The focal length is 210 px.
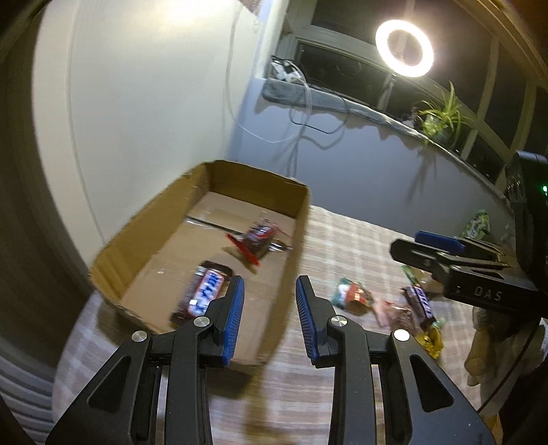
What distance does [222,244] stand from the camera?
0.869 feet

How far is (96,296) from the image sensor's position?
0.552 feet

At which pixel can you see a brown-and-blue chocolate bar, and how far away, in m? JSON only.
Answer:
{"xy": [204, 290], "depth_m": 0.183}

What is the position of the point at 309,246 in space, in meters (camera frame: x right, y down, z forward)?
(0.057, 0.028, 0.300)

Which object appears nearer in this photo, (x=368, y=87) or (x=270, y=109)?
(x=270, y=109)

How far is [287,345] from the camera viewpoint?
18.4cm

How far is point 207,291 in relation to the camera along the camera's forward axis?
18.4cm

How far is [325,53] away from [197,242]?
1431 millimetres

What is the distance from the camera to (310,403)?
13.9cm

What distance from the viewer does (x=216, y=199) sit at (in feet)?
1.089

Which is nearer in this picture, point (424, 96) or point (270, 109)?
point (270, 109)

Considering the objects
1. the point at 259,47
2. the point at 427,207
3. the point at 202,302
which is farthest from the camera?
the point at 427,207

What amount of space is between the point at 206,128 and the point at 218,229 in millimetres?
258

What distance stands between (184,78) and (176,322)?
1.078 feet

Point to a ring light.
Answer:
[404,48]

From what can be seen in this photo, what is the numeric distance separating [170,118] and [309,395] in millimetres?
385

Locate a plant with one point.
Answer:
(441,116)

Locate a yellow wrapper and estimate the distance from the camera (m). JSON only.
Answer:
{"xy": [431, 342], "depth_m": 0.191}

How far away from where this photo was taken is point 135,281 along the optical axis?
19.2 centimetres

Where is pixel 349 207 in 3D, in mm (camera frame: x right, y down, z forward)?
(322, -81, 803)

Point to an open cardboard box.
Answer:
(301,205)

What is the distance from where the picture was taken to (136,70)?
0.146 m

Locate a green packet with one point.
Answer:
(476, 225)
